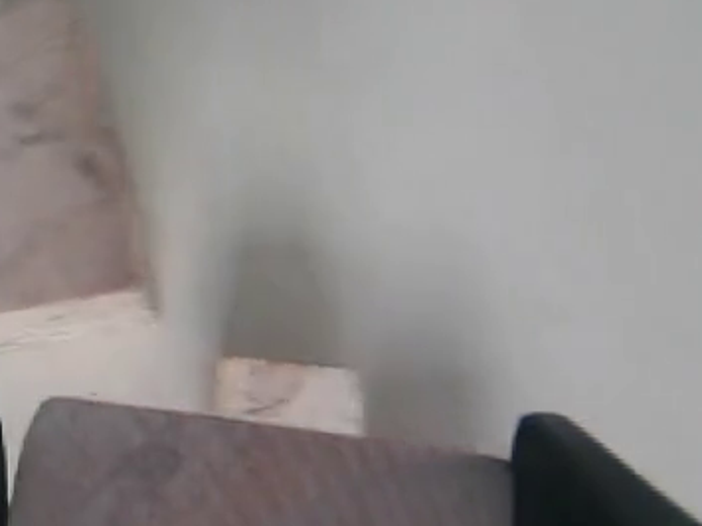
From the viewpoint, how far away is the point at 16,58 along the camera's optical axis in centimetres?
22.2

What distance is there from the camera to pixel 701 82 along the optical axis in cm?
33.1

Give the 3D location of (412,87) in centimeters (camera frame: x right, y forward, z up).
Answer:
(2.0, 31.8, 5.7)

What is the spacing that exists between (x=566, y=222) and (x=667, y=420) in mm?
66

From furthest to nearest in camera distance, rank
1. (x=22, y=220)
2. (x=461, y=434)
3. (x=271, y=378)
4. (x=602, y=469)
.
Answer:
(x=461, y=434), (x=271, y=378), (x=22, y=220), (x=602, y=469)

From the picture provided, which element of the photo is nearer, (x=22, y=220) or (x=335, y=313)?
(x=22, y=220)

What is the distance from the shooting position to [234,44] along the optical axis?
0.313 meters

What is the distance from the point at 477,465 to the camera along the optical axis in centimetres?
10.9

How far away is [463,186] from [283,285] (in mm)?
66

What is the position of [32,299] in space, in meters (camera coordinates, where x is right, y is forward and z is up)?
(-0.071, 0.213, -0.008)

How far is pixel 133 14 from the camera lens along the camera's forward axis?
12.20 inches

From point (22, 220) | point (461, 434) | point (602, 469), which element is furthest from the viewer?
point (461, 434)

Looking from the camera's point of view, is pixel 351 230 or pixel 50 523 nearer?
pixel 50 523

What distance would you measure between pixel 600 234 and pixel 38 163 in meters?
0.180

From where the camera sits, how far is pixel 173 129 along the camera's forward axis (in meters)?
0.305

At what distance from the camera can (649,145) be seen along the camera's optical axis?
1.066 ft

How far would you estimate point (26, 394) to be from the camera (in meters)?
0.287

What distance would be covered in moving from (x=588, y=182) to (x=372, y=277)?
76 millimetres

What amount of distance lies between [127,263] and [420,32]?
0.487 ft

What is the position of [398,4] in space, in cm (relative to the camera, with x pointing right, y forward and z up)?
(1.6, 32.2, 8.5)

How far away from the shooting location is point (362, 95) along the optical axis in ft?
1.034

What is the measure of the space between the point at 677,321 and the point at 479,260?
6.3 cm

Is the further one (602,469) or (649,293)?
(649,293)
